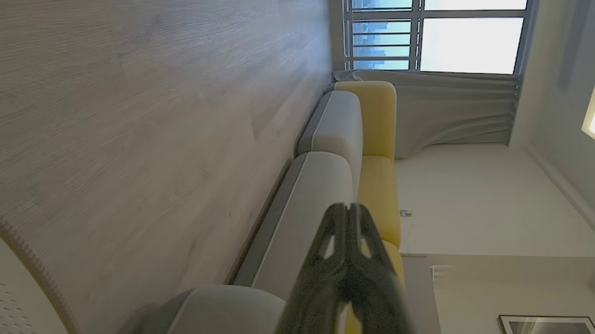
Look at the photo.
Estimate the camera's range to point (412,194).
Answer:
Roughly 3.09 metres from the viewpoint.
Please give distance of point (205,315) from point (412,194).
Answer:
Around 2.70 metres, point to point.
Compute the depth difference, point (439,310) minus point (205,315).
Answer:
Point (439,310) is 1.60 metres farther back.
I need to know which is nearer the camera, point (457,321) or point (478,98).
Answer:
Closer: point (457,321)
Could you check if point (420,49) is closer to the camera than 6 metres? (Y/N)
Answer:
Y
